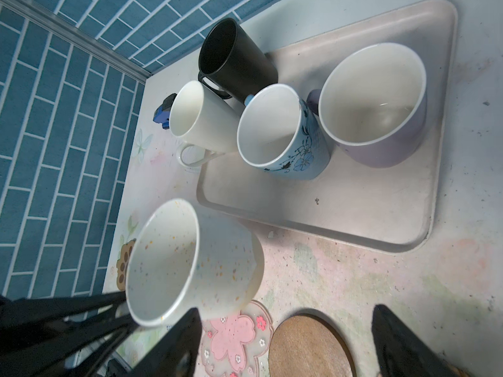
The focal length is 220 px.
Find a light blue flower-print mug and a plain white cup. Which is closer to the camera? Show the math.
Light blue flower-print mug: at (279, 137), depth: about 28.8 cm
Plain white cup: at (196, 260), depth: about 14.0 cm
Depths: 14.0 < 28.8
Closer: plain white cup
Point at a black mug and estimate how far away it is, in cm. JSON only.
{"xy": [232, 62], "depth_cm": 29.7}
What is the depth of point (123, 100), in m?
0.70
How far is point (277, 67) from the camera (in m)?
0.37
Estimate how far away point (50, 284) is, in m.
0.57
